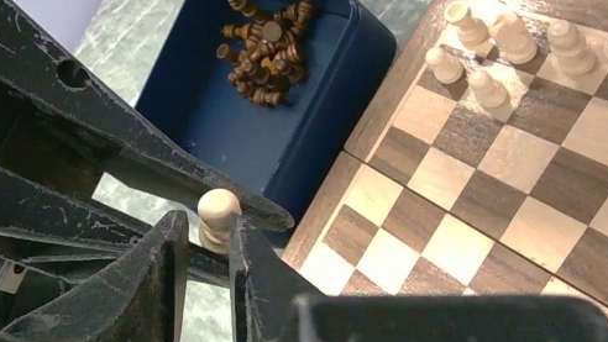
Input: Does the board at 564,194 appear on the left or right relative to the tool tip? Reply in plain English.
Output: Relative to the end effector, the board at 564,194 falls on the right.
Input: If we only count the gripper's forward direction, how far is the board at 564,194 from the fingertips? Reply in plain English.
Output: Counting only the direction the gripper points, the board at 564,194 is ahead of the jaw tips by 7.7 cm.
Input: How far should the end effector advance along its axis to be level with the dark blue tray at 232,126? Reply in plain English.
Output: The fingertips would draw even with the dark blue tray at 232,126 after a forward move of 24.3 cm.
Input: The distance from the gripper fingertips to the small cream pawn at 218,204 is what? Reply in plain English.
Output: The gap between the jaw tips and the small cream pawn at 218,204 is about 0.6 cm.
